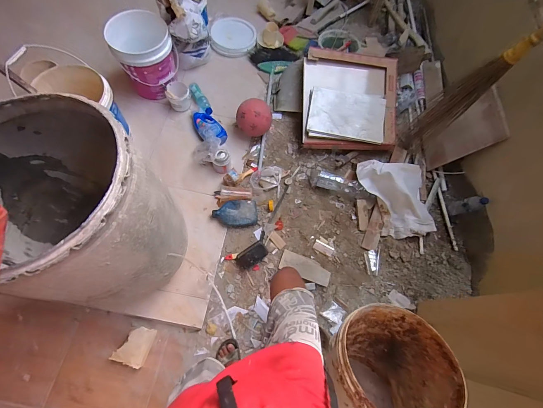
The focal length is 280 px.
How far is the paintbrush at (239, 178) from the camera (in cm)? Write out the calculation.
Opposite edges: (229, 186), (255, 166)
Actual size across the line of sight ~ 17.3 cm
Size in pixels = sqrt((255 - 229)**2 + (186 - 166)**2) = 33 px
Distance = focal length * actual size / size in pixels = 280 * 17.3 / 33 = 146.8 cm
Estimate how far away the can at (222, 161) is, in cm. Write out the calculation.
Opposite edges: (221, 148), (221, 173)
Actual size across the line of sight ~ 13.0 cm
Size in pixels = 173 - 148 = 25 px
Distance = focal length * actual size / size in pixels = 280 * 13.0 / 25 = 145.6 cm
